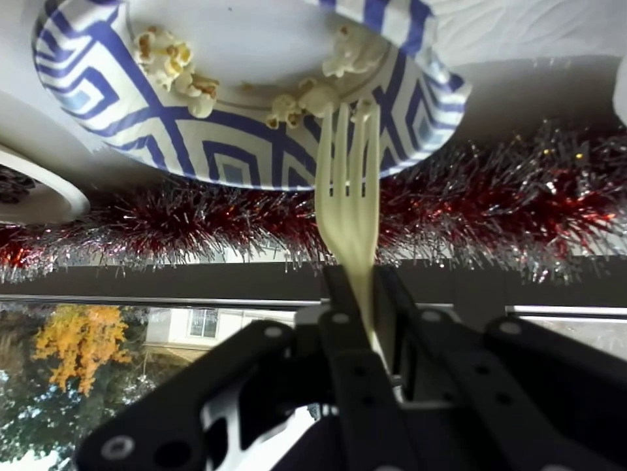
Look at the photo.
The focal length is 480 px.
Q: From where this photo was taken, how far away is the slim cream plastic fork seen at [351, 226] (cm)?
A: 17 cm from the camera.
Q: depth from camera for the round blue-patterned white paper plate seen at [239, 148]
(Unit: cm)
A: It's roughly 23 cm from the lens.
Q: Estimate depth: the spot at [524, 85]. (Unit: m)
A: Estimated at 0.21 m.
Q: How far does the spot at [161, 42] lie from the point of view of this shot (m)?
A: Approximately 0.18 m.
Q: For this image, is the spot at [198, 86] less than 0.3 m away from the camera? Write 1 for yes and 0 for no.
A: 1
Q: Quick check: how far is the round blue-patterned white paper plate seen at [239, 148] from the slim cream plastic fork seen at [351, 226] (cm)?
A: 9 cm or so.
